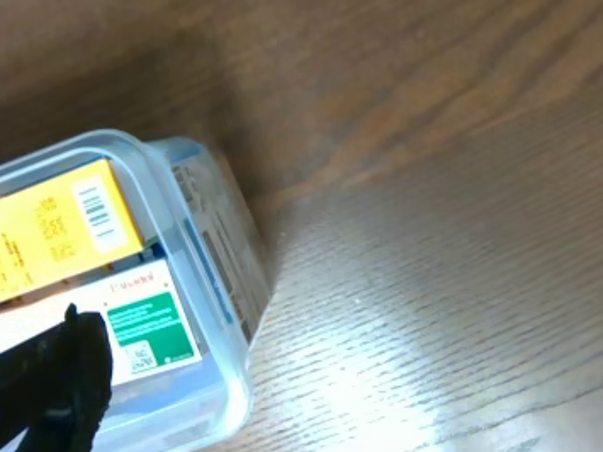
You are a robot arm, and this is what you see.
lateral/vertical alignment correction for the container @ (179, 408)
(Unit: cm) No need to be exact. -> 10 to the left and 14 down
What advance is still needed to bring the fingertips level with the yellow box @ (55, 230) in cm? No need to be exact. Digits only. -> 11
How far must you still advance to be level with the container @ (179, 408) in cm? No need to be exact. Digits only. -> 11
Can you confirm the yellow box @ (55, 230) lies to the right of the end effector? Reply YES or NO. -> NO.
